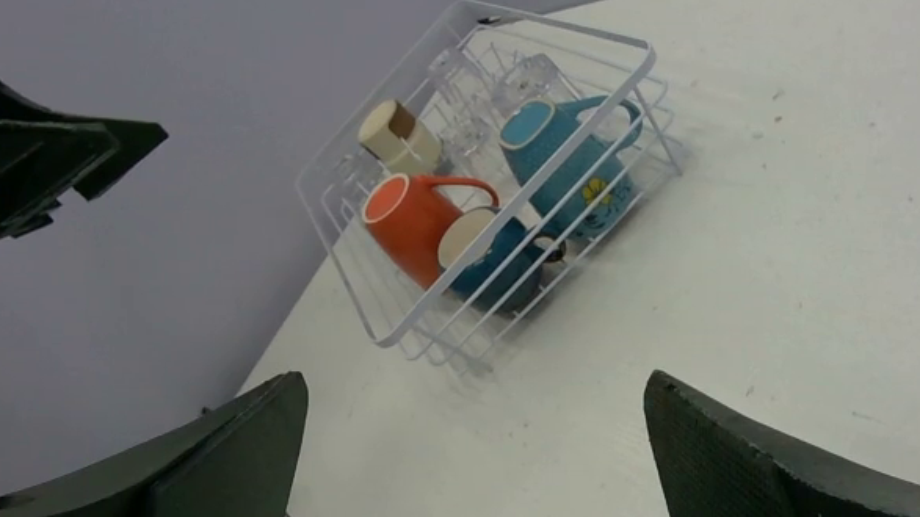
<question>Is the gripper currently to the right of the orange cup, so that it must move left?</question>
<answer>yes</answer>
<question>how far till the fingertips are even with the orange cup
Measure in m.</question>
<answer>0.311</answer>
